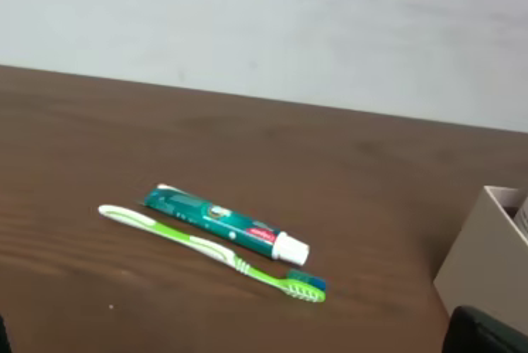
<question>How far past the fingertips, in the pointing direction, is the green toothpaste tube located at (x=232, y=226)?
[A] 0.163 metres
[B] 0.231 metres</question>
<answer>[B]</answer>
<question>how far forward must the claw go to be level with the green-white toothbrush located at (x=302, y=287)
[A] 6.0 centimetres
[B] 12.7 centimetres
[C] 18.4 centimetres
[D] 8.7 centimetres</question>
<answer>[C]</answer>
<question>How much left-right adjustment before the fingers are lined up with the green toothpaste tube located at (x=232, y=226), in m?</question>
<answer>0.013 metres to the right</answer>
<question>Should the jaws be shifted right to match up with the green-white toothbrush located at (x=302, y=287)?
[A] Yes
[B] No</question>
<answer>[A]</answer>
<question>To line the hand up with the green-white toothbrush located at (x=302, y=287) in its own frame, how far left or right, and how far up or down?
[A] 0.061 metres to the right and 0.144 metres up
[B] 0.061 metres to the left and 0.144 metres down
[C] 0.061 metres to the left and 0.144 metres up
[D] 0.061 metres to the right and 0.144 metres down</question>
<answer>[D]</answer>
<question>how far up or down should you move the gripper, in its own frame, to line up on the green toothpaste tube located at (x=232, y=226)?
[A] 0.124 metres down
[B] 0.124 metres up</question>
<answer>[A]</answer>
